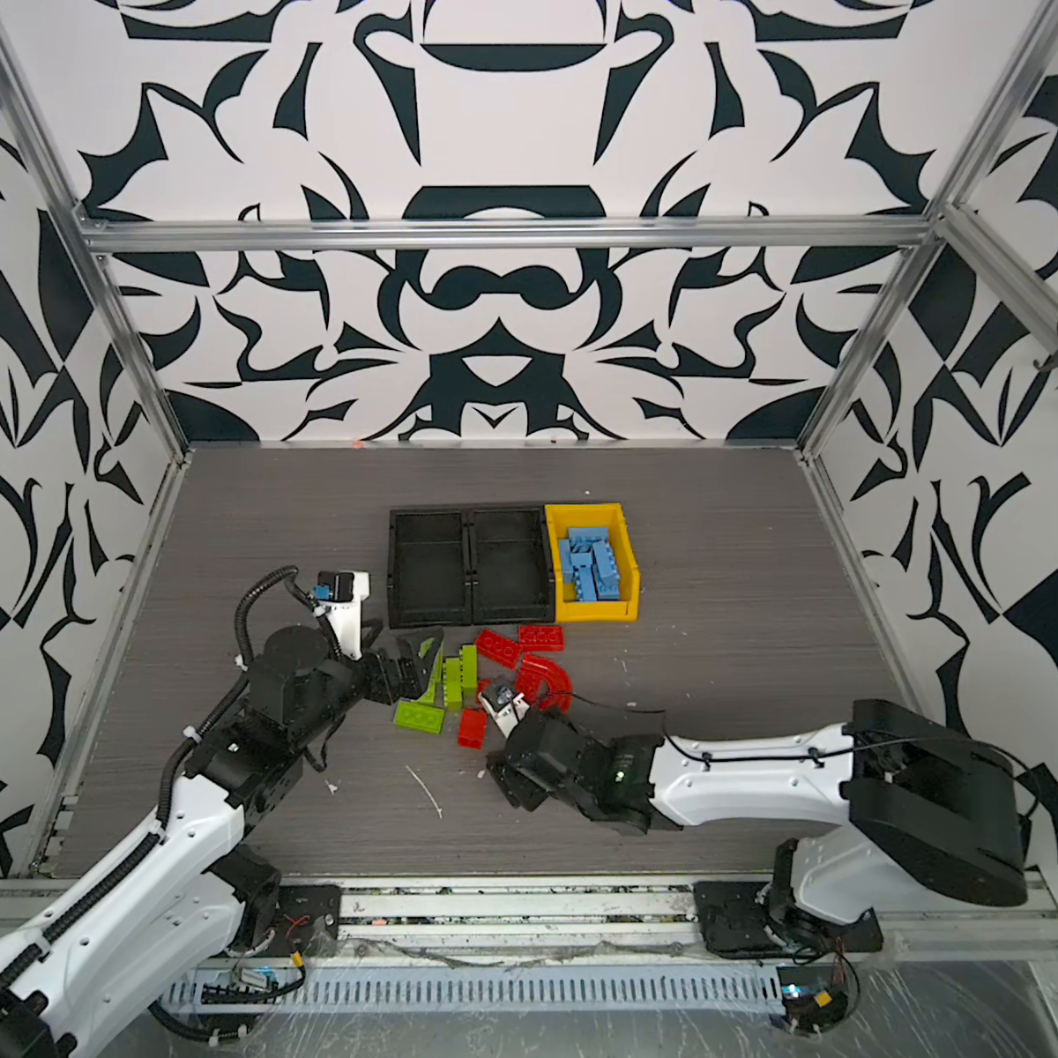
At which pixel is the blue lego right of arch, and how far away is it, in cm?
(607, 585), 102.4 cm
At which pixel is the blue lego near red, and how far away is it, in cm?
(603, 561), 101.6 cm
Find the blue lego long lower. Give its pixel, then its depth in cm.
(577, 562), 102.9 cm
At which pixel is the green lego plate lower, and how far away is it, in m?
(413, 716), 0.907 m
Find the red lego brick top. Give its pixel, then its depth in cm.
(532, 638), 97.3 cm
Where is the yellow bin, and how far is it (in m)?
(569, 609), 0.978 m
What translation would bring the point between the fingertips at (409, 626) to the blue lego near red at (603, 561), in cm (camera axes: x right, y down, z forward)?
27.6, -6.2, 22.6
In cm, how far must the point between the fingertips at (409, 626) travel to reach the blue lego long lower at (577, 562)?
34.4
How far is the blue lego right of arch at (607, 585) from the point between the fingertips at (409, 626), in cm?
36.8
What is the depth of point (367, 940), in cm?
74.5
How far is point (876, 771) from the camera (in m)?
0.49
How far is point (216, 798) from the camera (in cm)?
54.8
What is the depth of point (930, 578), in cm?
98.1
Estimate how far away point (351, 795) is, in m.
0.85
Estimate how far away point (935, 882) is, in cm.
46.5
